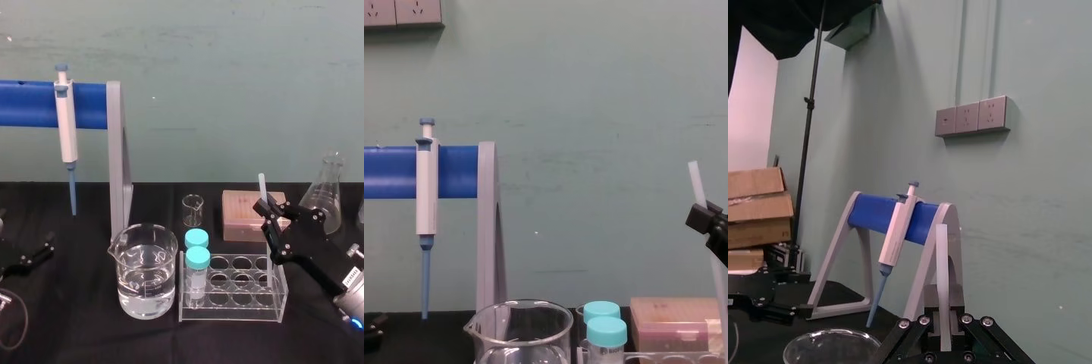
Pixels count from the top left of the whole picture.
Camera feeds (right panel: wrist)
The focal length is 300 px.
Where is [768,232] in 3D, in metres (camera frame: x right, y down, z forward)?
(-0.844, 0.300, 1.803)

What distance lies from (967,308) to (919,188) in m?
0.42

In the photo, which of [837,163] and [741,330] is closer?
[741,330]

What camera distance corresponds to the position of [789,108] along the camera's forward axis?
7.414 feet

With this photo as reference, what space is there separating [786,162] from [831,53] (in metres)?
0.88

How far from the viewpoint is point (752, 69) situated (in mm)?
2458

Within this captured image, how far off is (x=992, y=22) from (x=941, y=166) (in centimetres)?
46.1

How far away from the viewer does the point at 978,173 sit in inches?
34.28

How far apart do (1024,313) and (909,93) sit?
2.786ft

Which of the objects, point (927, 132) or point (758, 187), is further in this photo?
point (758, 187)

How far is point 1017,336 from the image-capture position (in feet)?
2.38

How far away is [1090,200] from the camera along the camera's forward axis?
0.63m

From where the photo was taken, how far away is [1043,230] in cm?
70.5

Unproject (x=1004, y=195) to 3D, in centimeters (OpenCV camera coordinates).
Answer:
(25.6, 3.6, 79.7)

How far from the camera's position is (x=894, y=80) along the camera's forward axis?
4.086 feet

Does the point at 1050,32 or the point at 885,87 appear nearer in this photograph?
the point at 1050,32

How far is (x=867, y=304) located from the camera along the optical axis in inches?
27.53

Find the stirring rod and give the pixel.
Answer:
(943, 281)
